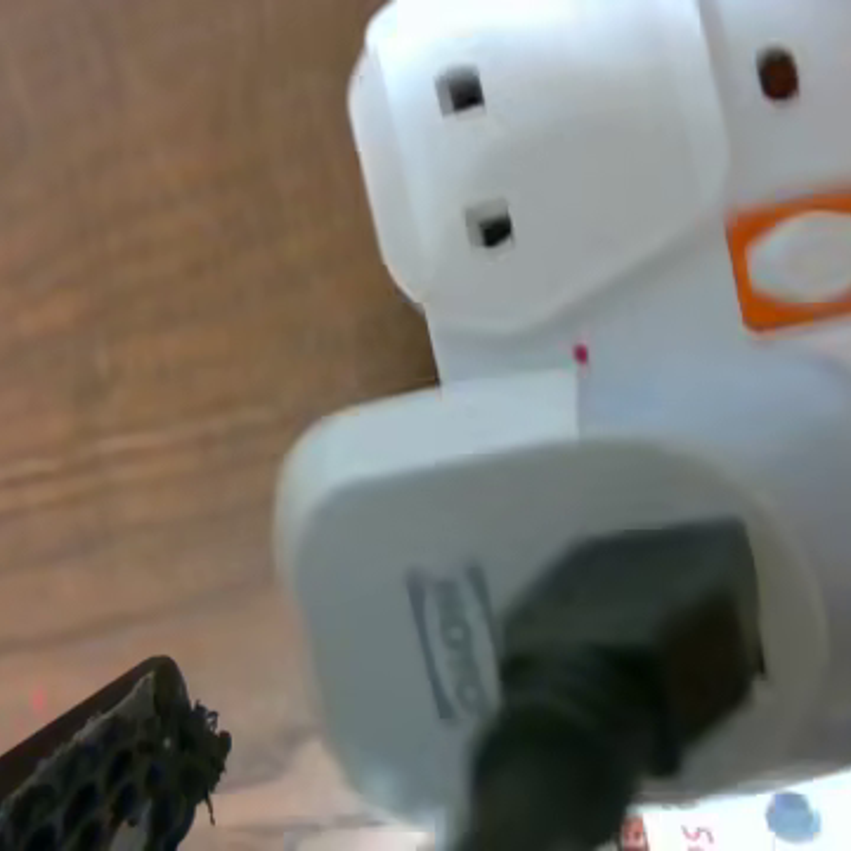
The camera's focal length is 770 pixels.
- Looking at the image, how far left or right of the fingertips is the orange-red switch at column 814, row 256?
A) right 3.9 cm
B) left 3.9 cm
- A) right 3.9 cm
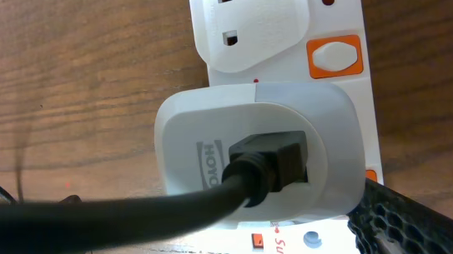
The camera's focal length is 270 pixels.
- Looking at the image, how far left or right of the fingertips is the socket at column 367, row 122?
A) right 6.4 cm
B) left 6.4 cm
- A) right 6.4 cm
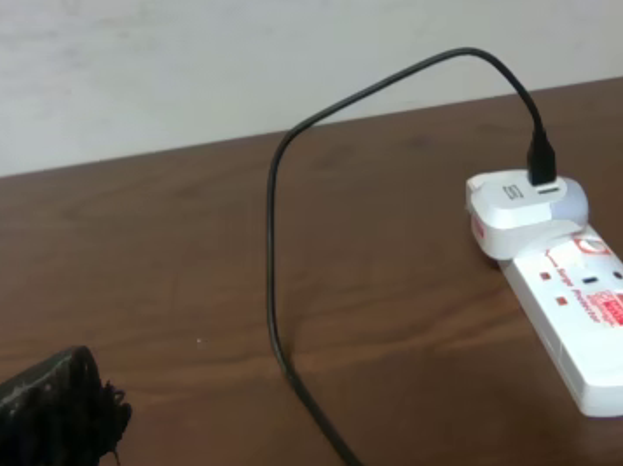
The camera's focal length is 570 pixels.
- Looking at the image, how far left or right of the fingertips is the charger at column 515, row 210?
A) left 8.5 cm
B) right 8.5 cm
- B) right 8.5 cm
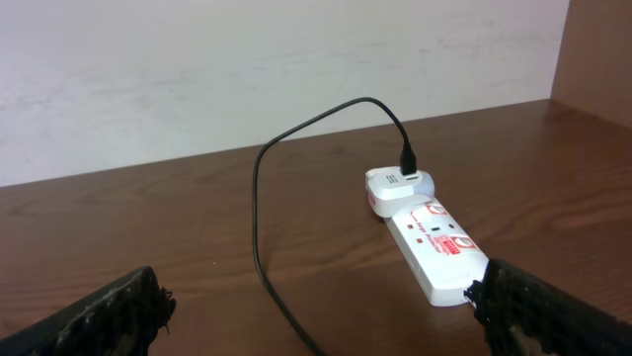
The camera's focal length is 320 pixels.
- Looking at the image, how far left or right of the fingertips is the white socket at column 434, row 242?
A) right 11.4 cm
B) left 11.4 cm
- A) right 11.4 cm
